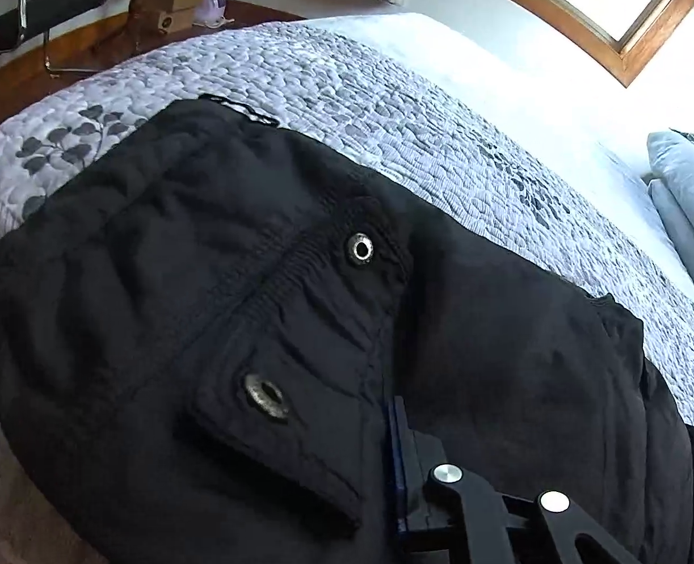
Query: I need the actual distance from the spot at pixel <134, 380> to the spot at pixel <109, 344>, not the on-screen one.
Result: 0.013 metres
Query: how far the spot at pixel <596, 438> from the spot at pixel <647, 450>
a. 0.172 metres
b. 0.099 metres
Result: b
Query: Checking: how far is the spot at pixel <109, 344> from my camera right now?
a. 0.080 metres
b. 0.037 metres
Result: a
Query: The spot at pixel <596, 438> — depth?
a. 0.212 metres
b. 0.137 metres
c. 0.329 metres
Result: b
